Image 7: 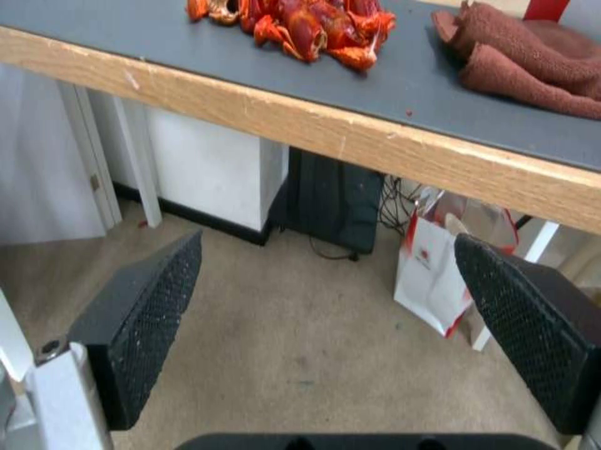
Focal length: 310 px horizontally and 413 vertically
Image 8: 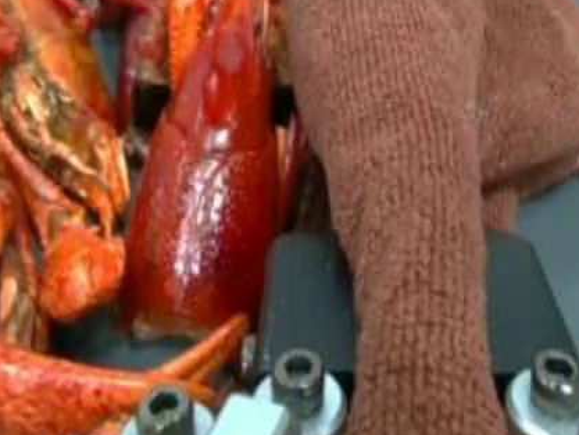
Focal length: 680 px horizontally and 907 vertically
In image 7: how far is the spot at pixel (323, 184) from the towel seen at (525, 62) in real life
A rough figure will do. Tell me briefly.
1.13 m
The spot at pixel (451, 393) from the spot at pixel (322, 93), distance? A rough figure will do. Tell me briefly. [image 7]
Estimated: 0.94 m.
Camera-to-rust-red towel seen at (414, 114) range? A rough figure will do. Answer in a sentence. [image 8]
Its depth is about 0.11 m.
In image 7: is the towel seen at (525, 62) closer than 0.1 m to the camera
Nope
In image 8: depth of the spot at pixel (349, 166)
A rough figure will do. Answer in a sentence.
The spot at pixel (349, 166) sits about 0.11 m away.
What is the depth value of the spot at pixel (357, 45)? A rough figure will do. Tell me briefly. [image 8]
Depth: 0.12 m.
